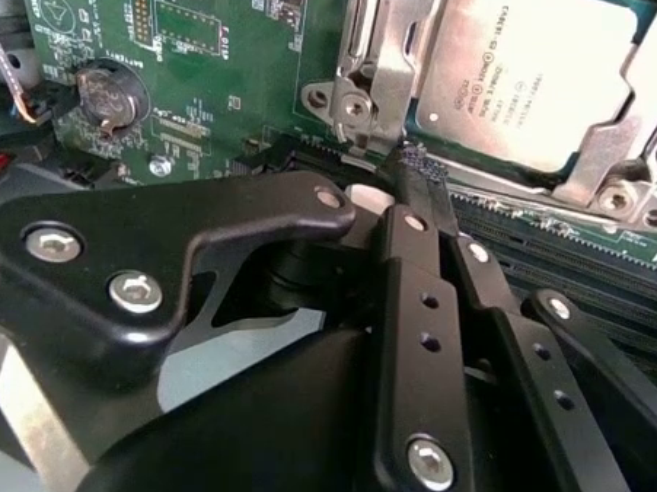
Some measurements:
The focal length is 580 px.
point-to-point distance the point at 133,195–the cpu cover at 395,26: 73 mm
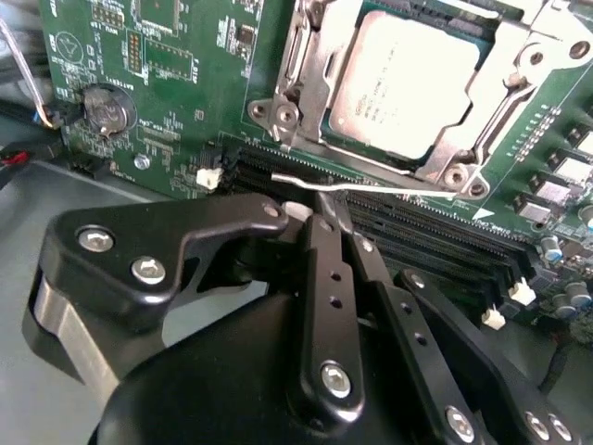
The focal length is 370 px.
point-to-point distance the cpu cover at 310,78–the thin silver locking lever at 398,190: 59 mm
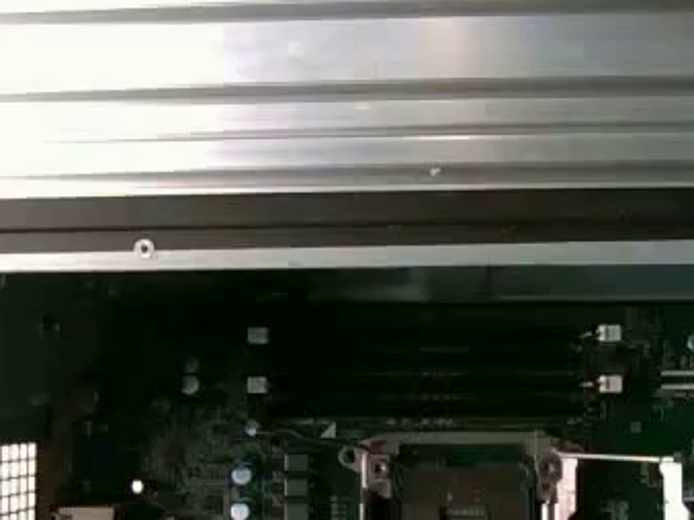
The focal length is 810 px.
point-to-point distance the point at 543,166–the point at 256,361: 155 mm
